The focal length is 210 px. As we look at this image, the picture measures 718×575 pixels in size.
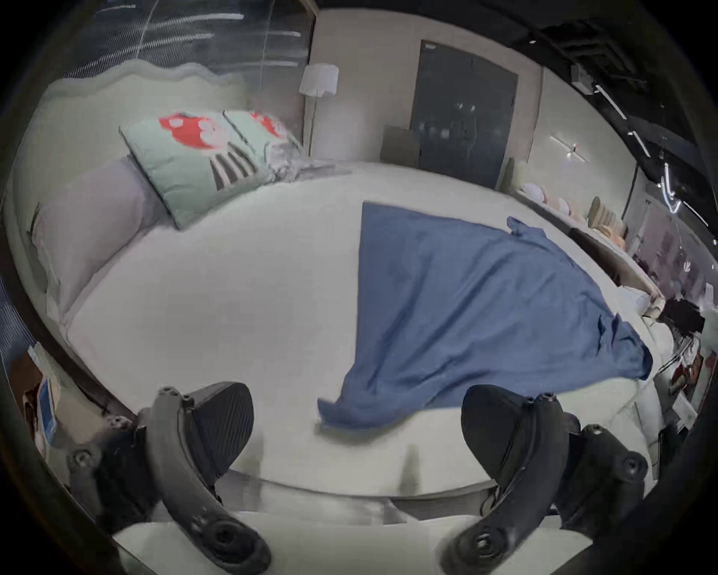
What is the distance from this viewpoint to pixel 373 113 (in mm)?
2072

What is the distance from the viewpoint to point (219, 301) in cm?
21.0

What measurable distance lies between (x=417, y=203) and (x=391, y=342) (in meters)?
0.479

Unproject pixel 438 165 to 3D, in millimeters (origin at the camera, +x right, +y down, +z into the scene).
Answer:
(1083, -1661, 2471)

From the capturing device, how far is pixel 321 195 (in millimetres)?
522

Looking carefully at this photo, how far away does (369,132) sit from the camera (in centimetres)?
223.4

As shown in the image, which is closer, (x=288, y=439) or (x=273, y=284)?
(x=288, y=439)

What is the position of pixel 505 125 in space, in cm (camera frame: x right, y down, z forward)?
(202.9, -223.9, 190.5)

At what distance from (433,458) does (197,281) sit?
0.323m

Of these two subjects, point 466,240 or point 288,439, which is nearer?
point 288,439

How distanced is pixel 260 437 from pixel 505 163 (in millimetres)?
3612

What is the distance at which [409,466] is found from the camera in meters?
0.117

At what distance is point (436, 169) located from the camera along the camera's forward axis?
2.512m

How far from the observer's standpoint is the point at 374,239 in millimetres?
349

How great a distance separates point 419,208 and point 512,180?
9.471 feet

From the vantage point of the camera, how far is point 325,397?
15.4 centimetres

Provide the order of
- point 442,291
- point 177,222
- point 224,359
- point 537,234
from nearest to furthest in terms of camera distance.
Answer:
point 224,359 < point 442,291 < point 177,222 < point 537,234

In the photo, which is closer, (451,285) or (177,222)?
(451,285)

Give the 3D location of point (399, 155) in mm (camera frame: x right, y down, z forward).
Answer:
(382, -1269, 1776)

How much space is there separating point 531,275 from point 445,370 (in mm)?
299

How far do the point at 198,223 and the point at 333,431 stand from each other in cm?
46.6

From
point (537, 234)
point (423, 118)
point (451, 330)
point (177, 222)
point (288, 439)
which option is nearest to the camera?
point (288, 439)

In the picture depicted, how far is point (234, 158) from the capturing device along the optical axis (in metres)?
0.444
